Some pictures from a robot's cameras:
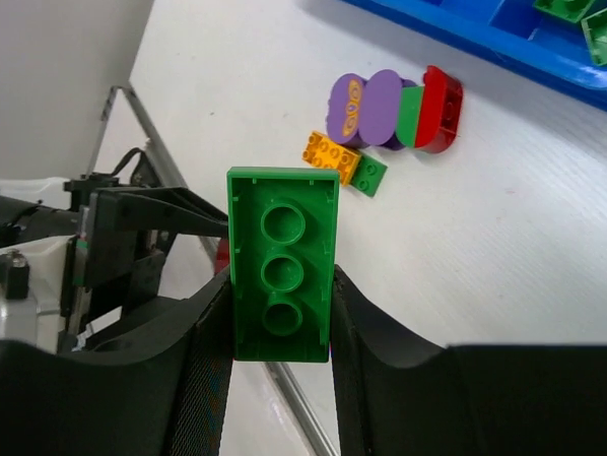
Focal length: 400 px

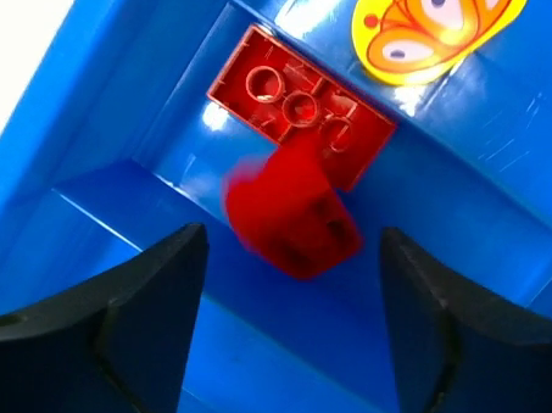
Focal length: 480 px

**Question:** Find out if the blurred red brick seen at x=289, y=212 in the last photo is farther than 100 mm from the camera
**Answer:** yes

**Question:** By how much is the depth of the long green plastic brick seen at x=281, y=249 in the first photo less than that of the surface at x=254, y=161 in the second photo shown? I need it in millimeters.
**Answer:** 80 mm

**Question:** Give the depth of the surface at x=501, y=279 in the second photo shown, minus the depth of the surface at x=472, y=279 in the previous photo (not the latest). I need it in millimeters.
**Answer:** -108 mm

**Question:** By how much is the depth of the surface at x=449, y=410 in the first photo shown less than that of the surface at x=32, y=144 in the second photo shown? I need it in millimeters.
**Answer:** 95 mm

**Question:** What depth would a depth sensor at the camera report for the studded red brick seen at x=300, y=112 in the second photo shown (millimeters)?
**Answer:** 177 mm

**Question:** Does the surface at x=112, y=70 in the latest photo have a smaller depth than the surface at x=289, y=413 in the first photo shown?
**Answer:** yes

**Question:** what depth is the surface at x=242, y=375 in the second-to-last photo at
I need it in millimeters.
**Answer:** 511 mm

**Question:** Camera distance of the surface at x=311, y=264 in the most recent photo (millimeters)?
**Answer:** 195 mm

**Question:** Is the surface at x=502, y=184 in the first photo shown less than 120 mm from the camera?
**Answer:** no

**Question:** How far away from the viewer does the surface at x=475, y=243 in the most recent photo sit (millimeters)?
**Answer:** 200 mm

